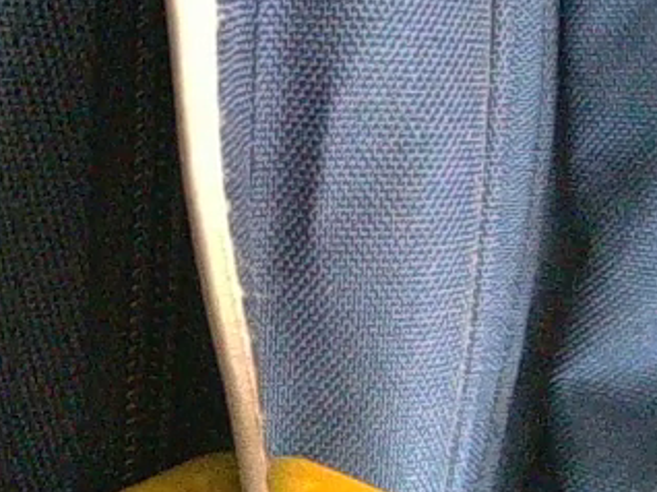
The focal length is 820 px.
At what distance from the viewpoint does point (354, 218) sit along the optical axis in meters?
0.107

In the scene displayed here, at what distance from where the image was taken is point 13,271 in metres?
0.097

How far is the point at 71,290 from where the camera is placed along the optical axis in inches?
3.89

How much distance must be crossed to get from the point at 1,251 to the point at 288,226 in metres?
0.035

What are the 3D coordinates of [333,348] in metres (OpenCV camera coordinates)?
(0.000, 0.013, 0.107)

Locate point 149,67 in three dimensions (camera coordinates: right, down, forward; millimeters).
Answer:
(-22, -22, 100)

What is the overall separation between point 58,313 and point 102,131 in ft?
0.076

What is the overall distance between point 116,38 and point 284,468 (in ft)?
0.180

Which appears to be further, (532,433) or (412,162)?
(532,433)

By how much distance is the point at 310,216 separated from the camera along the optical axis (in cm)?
10.4

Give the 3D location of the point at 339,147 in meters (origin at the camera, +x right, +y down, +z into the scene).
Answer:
(0.001, -0.013, 0.105)

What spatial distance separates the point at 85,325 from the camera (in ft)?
0.326

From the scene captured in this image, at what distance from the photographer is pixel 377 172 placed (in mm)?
108

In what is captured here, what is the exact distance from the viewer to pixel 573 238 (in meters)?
0.156

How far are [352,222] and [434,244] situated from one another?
1.4 centimetres

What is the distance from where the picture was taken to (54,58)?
0.096 metres

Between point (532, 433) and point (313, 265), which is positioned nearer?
point (313, 265)

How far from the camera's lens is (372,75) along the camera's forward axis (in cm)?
10.5

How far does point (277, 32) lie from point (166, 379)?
4.4cm
